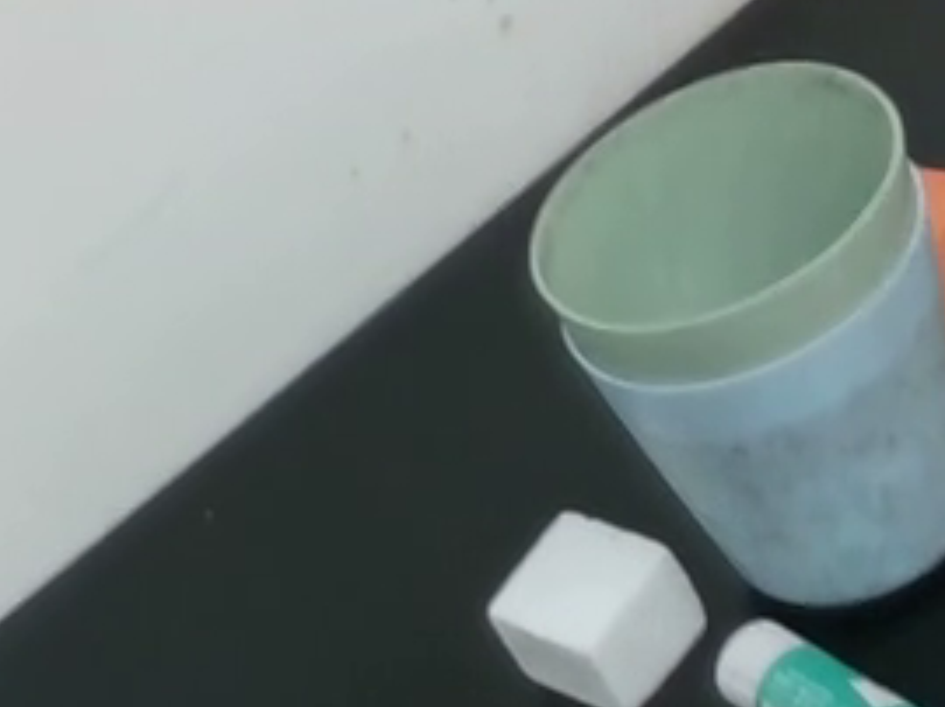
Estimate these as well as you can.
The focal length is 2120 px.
Suppose the white cube located at x=600, y=614 leans over sideways onto the light blue cup. Which side of the white cube located at x=600, y=614 should be propped, left or right, camera's view? right
With pixel x growing to the right, is the x of the white cube located at x=600, y=614 minus the x of the light blue cup negative or positive? negative
Cropping away the lower part of the picture bit by bit, which of the light blue cup or the white cube located at x=600, y=614 is the last to remain? the light blue cup
